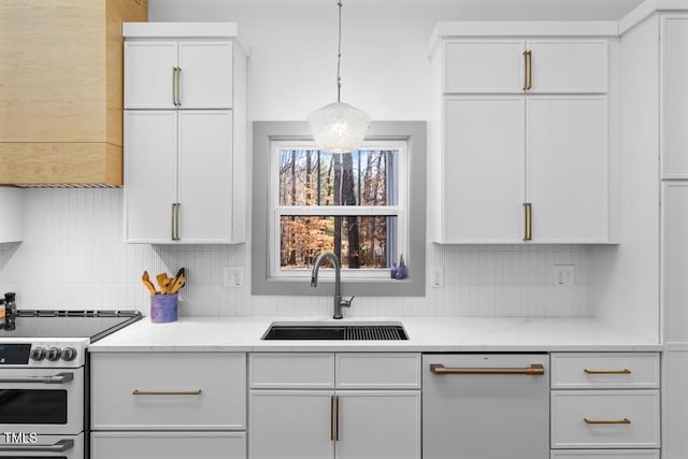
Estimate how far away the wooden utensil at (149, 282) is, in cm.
253.3
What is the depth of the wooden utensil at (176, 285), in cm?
258.6
